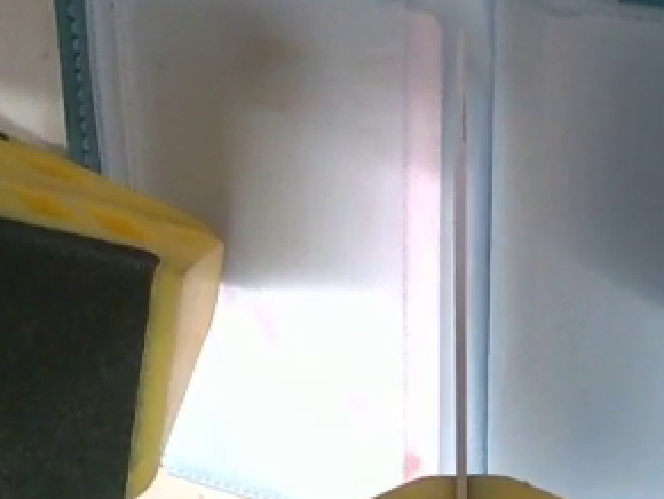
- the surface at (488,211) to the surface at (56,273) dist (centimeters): 6
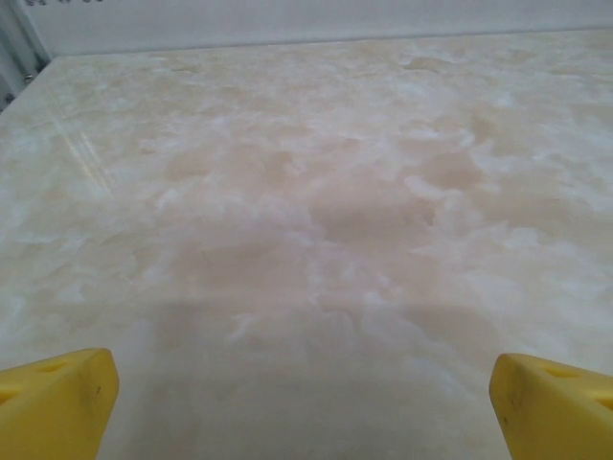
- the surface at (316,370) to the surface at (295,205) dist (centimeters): 10
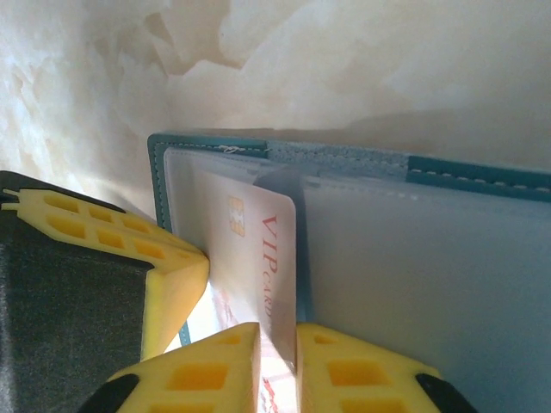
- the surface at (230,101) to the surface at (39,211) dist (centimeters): 6
